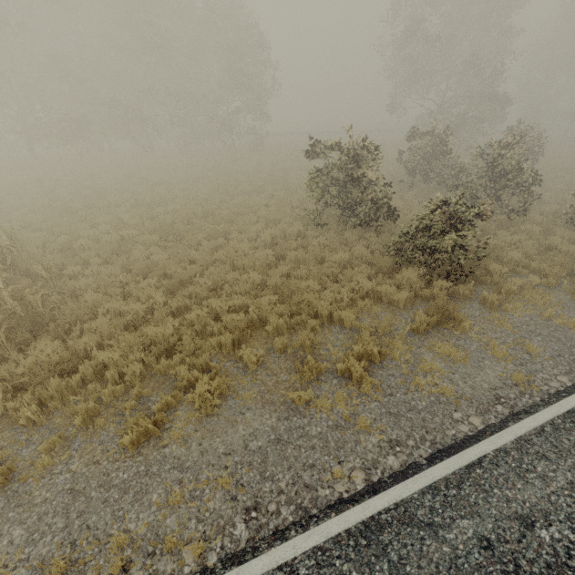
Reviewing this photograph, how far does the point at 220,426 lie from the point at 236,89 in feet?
99.0

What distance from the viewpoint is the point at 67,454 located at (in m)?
4.51

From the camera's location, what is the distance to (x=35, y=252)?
33.0ft

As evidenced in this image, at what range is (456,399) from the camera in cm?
535

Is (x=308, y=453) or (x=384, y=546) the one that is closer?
(x=384, y=546)

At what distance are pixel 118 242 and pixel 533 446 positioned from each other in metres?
13.2

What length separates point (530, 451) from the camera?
437 centimetres

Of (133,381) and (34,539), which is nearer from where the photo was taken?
(34,539)

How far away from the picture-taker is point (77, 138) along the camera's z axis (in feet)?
78.1

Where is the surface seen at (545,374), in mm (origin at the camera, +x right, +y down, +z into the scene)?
(5156, 1730, 5839)

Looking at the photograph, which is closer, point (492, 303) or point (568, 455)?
point (568, 455)

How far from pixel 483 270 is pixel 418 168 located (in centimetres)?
1126

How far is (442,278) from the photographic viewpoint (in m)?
8.77

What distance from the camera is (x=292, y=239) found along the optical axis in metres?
11.7

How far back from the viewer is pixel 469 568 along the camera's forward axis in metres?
3.26

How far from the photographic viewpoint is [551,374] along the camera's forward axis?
582 cm

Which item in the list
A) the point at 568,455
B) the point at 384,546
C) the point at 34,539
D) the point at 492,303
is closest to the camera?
the point at 384,546

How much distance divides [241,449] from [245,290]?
188 inches

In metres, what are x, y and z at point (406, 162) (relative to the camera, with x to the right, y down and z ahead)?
(7.31, -7.65, 17.88)

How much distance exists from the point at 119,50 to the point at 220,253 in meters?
23.5

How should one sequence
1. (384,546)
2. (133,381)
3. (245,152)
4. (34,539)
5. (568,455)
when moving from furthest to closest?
(245,152)
(133,381)
(568,455)
(34,539)
(384,546)

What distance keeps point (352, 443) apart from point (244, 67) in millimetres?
31056

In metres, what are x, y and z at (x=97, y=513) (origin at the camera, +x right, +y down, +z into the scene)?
(-2.54, 3.03, 3.90)
